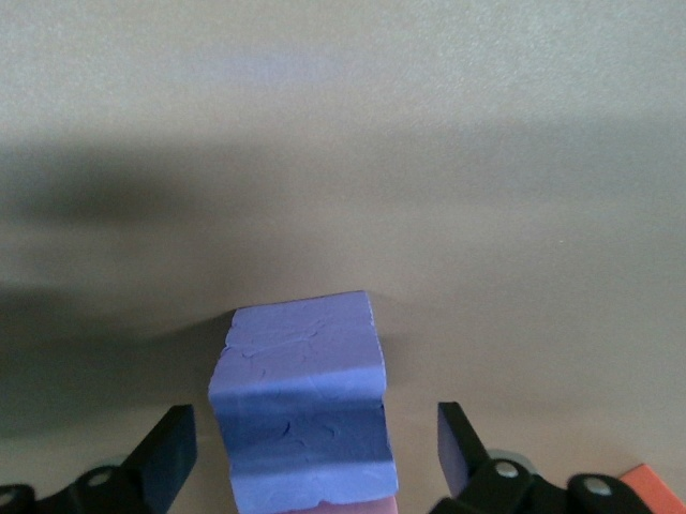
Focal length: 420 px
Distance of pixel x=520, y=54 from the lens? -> Depth: 15.7 centimeters.
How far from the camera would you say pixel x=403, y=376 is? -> I'd say 20.3 centimeters.
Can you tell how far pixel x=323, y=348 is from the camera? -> The camera is 14.6 centimeters from pixel x=323, y=348.
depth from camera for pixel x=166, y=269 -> Approximately 17.5 centimeters.
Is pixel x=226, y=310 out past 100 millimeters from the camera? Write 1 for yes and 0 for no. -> 1
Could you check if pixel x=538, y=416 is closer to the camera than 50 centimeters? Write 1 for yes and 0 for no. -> 1
